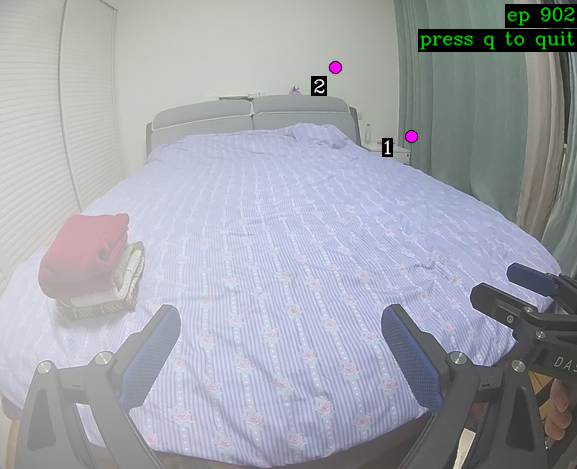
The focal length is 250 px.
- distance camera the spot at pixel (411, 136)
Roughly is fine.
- about 210 cm
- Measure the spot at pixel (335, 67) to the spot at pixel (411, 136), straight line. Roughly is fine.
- about 100 cm
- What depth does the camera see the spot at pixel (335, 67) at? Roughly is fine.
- about 198 cm
